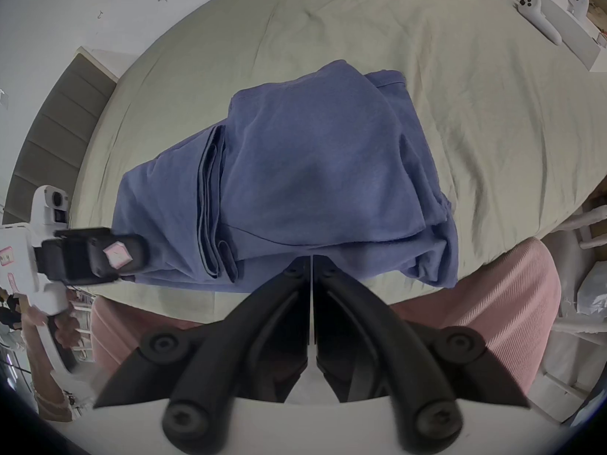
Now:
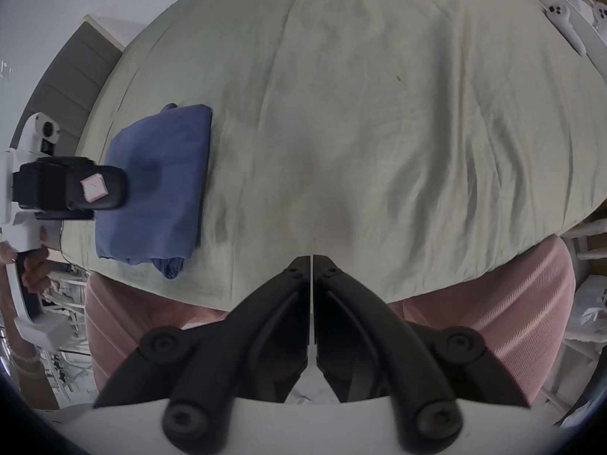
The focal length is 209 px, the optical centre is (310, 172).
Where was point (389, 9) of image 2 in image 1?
[351, 33]
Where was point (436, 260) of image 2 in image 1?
[393, 273]
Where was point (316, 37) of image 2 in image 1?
[282, 70]
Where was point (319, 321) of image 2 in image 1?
on the gripper
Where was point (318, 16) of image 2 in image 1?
[285, 48]
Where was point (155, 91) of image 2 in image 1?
[147, 127]
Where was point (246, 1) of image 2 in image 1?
[224, 35]
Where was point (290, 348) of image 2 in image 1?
on the gripper
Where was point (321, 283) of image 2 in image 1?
on the gripper
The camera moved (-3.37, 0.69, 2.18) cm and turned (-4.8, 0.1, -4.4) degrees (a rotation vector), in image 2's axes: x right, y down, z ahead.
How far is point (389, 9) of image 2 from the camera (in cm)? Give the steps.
Same point in image 1: (351, 33)
Lens distortion: too large to triangulate
Depth by eye ~ 21.4 cm
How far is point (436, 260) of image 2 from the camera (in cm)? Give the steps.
Same point in image 1: (393, 273)
Lens distortion: too large to triangulate
Depth by eye ~ 12.5 cm
